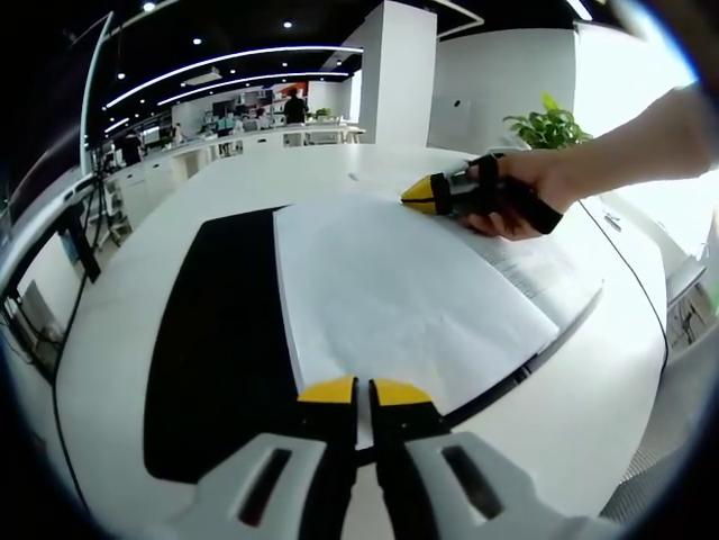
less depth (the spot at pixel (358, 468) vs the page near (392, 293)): the spot at pixel (358, 468)
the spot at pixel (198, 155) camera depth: 220 cm
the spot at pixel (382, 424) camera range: 7 cm
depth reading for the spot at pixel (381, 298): 17 cm
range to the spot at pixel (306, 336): 14 cm
